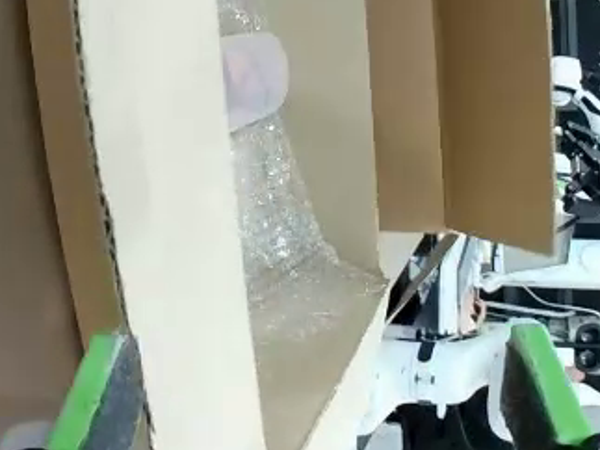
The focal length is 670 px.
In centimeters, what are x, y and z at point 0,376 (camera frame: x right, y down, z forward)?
(-13.7, 7.2, 28.5)

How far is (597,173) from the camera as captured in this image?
35.88 inches

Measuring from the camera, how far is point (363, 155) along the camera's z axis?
49.8 cm

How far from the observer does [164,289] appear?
0.733ft

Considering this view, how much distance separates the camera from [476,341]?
1.18 metres

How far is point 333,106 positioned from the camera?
491mm

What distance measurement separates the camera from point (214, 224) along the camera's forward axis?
0.852 ft

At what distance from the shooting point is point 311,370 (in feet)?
1.30

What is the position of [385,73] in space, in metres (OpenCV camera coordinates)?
(0.066, -0.117, 0.510)

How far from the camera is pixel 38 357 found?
0.31 metres

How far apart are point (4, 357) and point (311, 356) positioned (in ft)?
0.62

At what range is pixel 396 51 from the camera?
0.50 m

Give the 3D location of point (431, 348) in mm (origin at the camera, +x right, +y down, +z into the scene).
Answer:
(235, 224, 1183)
